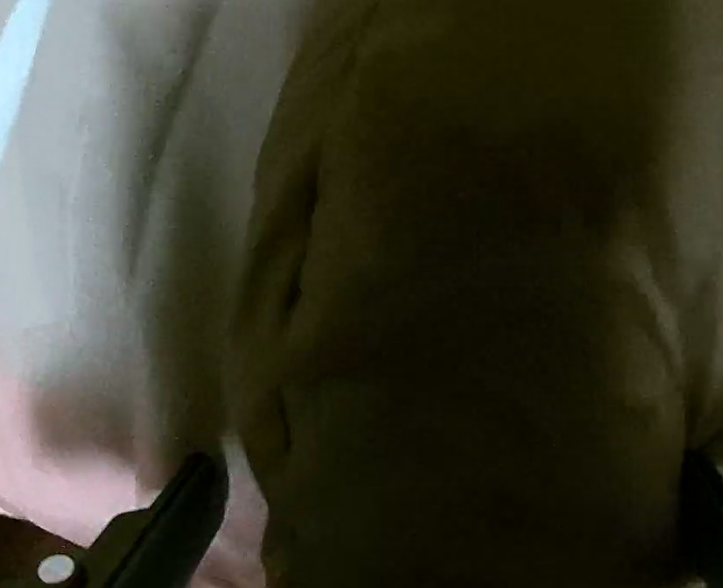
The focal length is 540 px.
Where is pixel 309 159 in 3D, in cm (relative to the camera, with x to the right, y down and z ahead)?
(-0.9, -2.2, 8.8)

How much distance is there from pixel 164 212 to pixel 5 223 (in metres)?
0.042

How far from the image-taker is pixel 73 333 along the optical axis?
0.370ft

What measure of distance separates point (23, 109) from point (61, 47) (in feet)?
0.053

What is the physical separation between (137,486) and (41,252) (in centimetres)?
6.2

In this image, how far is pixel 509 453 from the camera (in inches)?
2.95

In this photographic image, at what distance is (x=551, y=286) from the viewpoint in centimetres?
7.5

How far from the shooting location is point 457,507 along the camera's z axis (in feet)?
0.246

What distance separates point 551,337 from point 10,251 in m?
0.116

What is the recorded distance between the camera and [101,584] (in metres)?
0.068

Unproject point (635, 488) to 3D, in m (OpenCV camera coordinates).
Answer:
(0.044, 0.032, 0.076)

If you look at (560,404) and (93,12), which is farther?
(93,12)

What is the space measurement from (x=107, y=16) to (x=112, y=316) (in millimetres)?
67

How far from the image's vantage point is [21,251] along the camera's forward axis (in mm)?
107

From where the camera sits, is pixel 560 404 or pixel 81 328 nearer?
pixel 560 404

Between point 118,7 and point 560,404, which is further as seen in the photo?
point 118,7

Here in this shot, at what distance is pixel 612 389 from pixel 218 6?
0.105 metres

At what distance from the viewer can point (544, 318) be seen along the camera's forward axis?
2.94 inches

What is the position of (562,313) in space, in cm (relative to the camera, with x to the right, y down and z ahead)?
(2.9, 0.3, 7.4)

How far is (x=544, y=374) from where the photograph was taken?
0.075 m

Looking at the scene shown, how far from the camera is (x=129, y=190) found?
0.107 meters
